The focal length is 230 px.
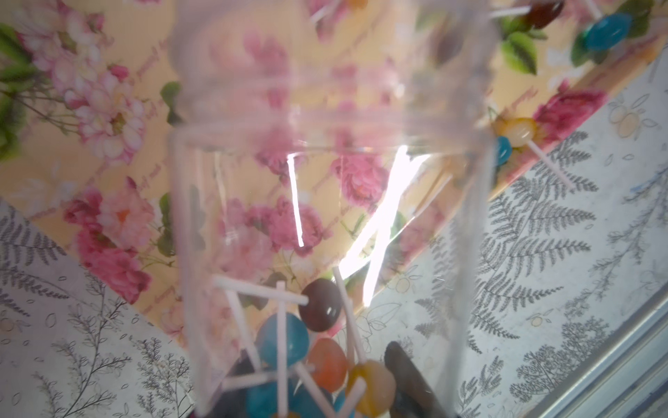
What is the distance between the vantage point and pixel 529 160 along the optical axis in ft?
0.42

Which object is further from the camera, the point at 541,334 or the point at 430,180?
the point at 541,334

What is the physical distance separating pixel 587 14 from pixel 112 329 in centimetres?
30.7

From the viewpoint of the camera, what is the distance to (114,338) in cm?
14.7

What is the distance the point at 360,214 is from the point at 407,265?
43 millimetres

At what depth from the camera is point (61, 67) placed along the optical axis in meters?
0.11

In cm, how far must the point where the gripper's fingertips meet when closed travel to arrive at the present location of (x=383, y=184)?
8.2

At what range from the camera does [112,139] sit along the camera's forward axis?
11.8 centimetres

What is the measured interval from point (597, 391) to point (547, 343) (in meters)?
0.07

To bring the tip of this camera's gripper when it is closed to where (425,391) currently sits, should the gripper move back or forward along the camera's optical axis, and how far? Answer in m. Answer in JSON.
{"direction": "back", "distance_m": 0.029}

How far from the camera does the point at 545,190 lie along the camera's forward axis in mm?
143

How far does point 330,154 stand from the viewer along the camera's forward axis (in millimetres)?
124

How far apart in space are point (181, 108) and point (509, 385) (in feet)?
0.92

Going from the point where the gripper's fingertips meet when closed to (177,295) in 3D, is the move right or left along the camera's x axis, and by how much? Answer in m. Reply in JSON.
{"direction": "left", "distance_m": 0.088}

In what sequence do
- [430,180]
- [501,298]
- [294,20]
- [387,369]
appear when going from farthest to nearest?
[501,298] > [430,180] > [294,20] > [387,369]

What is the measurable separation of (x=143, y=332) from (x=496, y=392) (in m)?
0.26

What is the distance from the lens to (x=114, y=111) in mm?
115

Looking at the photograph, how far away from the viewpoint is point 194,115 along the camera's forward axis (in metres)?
0.12

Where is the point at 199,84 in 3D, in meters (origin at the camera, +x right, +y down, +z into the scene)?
(-0.062, -0.060, 0.114)

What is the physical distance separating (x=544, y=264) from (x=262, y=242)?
0.18m

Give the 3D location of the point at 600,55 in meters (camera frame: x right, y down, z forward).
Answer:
(0.142, -0.078, 0.121)

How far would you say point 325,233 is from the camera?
134mm

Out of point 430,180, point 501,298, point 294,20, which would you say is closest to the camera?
point 294,20

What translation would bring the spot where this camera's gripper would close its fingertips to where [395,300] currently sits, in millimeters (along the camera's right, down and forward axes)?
(44, -1, 52)

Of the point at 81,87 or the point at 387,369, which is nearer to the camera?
the point at 387,369

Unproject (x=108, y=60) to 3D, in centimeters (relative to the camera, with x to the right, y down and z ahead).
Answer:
(-10.2, -6.9, 11.0)

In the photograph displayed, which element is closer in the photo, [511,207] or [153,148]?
[153,148]
